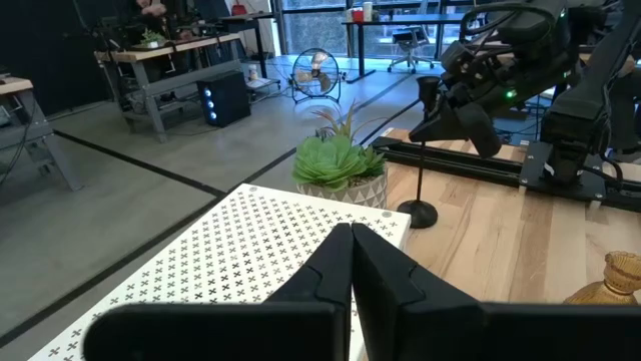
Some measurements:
Input: How distant is the green potted plant at (339, 168) from the gripper fingertips? Report lengths in centimeters. Roughly is fine. Don't use digits.
Output: Thirty-two centimetres.
Input: what sideways move puts the gripper in line with the ribbed amber holder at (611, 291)? Report lengths in centimeters. Roughly is fine. Don't use digits.
Output: Right twenty-nine centimetres.
Input: If the hand keeps moving straight where it points, how far until the fingertips are level with the ribbed amber holder? Report lengths in centimeters. Roughly is fine. Don't use digits.
Output: Eighteen centimetres.
